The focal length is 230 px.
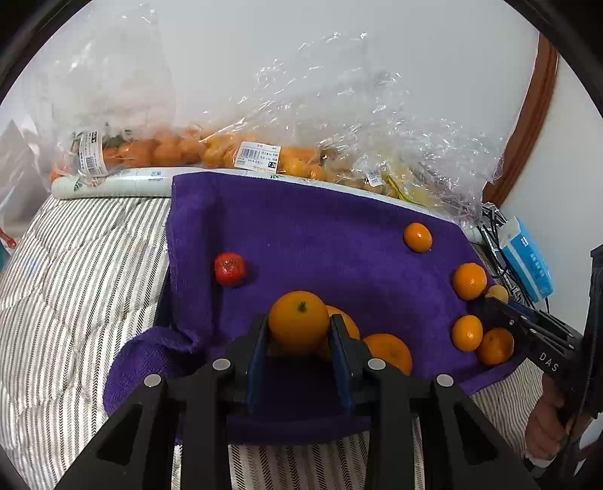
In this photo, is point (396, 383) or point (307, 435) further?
point (307, 435)

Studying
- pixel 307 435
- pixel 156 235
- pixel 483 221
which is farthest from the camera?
pixel 483 221

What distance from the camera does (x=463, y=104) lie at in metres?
0.300

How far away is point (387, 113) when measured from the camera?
0.274 metres

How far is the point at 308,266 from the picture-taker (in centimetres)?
19.5

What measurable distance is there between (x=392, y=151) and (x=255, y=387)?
0.332 meters

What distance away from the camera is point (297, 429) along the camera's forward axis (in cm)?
8.5

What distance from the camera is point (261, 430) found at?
81mm

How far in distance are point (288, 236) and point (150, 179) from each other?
0.523ft

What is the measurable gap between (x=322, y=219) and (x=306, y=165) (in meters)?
0.091

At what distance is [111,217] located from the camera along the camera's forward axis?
181mm

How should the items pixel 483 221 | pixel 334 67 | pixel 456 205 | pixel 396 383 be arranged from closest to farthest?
pixel 396 383 < pixel 334 67 < pixel 456 205 < pixel 483 221

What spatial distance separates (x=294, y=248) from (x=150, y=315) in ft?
0.432

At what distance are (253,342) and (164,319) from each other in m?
0.056

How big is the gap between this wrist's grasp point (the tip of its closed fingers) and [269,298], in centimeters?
4.2

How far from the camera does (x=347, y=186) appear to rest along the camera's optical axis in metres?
0.259

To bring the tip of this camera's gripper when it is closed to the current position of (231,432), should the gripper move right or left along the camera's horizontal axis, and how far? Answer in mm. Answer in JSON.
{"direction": "left", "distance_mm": 29}

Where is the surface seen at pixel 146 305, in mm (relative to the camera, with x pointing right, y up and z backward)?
(-110, -32, -139)

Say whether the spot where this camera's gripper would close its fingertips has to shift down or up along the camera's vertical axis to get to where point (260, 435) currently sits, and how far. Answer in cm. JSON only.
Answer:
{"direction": "down", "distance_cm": 4.2}

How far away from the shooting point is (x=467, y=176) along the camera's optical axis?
0.934 feet

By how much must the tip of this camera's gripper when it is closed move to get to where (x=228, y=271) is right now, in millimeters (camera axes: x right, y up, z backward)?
(-46, 28, -20)

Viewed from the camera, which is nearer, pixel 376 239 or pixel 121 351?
pixel 121 351

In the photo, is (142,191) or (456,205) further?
(456,205)

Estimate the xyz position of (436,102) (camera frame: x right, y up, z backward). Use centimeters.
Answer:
(26.2, 30.3, -30.3)

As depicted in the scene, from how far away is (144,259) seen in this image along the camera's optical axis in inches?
6.43

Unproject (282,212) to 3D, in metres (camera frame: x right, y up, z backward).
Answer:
(-0.015, 0.047, -0.218)

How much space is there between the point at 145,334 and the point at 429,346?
0.678ft
